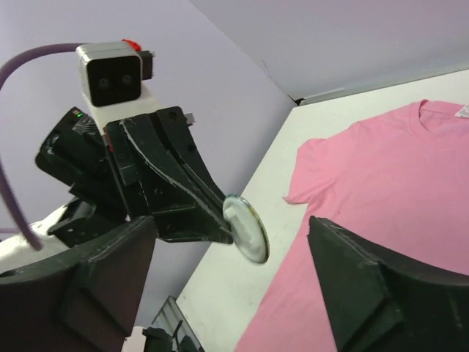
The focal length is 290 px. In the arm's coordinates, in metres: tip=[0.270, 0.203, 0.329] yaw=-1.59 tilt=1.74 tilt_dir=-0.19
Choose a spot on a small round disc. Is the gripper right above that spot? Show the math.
Small round disc: pixel (248, 230)
Going straight down, the gripper lands at: (254, 230)
Offset right in the picture: about -0.006 m
Offset up in the picture: about 0.004 m
Picture right, in the arm's axes = (cos(yaw), sin(yaw)) = (cos(-1.59), sin(-1.59)) = (-0.019, -1.000)
Picture up, in the arm's axes = (-sin(yaw), cos(yaw)) = (1.000, -0.019)
Move = offset right * picture right + offset up * picture up = -0.006 * (-0.019, -1.000) + 0.004 * (1.000, -0.019) = (0.004, 0.006) m
New position = tip + move = (0.270, 0.203) + (0.004, 0.006) = (0.274, 0.209) m
Distance to move = sqrt(0.004^2 + 0.006^2) = 0.007 m
Lined up (within 0.02 m)? 0.007 < 0.02, so yes
